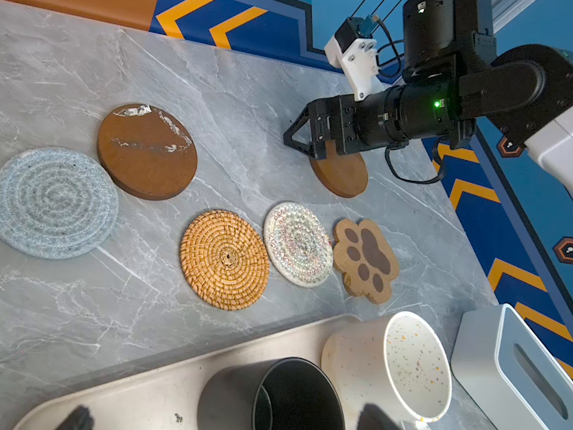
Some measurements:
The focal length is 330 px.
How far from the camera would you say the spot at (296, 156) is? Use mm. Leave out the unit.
506
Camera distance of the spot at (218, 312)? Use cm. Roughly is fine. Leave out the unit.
33
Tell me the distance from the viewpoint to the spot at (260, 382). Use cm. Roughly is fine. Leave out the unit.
22
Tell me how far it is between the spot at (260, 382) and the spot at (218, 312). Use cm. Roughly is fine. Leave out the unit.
12
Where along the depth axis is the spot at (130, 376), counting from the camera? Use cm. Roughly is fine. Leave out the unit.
26
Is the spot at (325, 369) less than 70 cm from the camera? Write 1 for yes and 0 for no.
1
